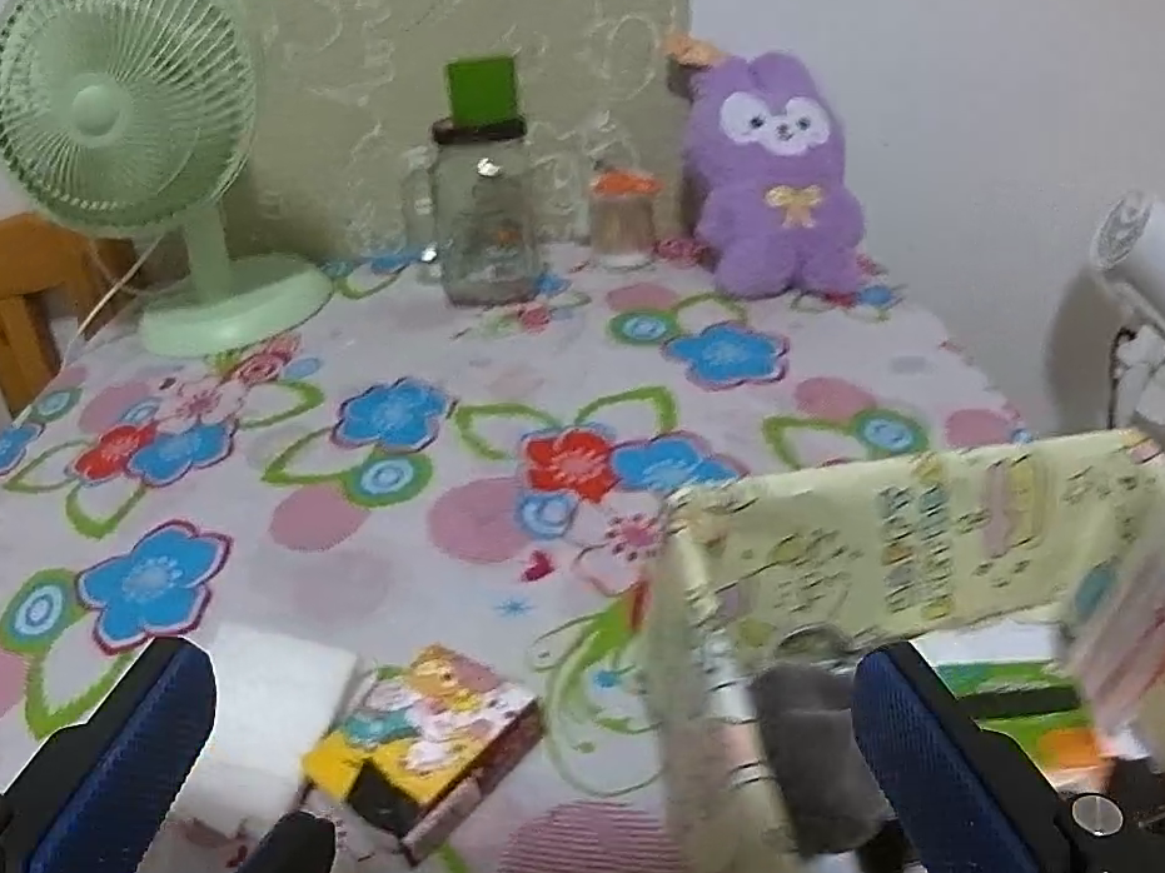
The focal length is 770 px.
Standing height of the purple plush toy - 157mm
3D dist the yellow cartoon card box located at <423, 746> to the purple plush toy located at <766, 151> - 491mm
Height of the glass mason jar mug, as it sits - 132mm
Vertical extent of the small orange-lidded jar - 77mm
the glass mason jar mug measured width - 72mm
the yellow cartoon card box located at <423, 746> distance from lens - 238mm
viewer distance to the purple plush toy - 546mm
